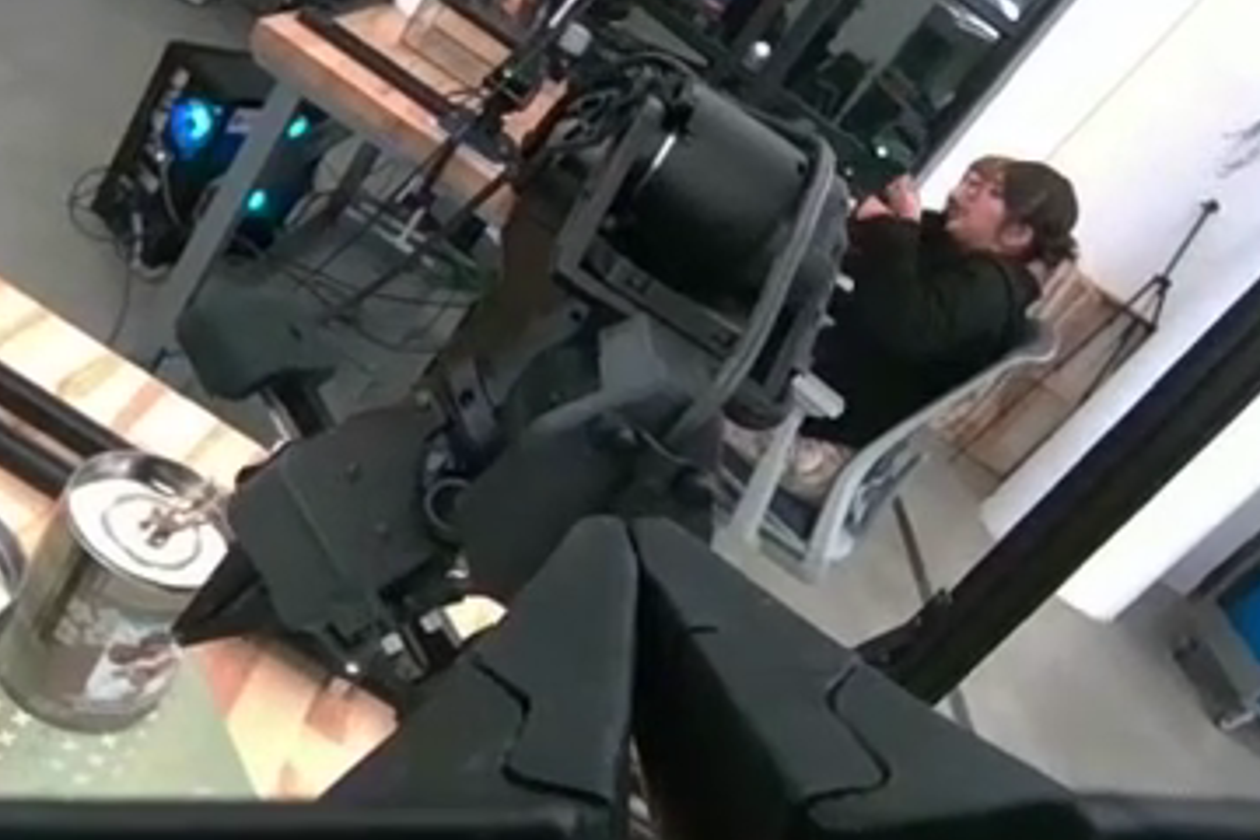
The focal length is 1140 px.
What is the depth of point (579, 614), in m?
0.084
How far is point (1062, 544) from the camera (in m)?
0.636
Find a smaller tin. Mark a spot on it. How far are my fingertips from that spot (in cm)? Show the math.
Where the fingertips would meet: pixel (634, 581), depth ≈ 11.0 cm
Smaller tin: pixel (127, 551), depth ≈ 45.1 cm
Forward = object depth − fingertip depth = 45.1 − 11.0 = 34.1 cm
Right of the fingertips ≈ -17.0 cm
Down from the fingertips ≈ 4.8 cm
Total distance = √(forward² + right² + down²) = √(34.1² + (-17.0)² + 4.8²) = 38.4 cm
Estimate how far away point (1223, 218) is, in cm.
417.1
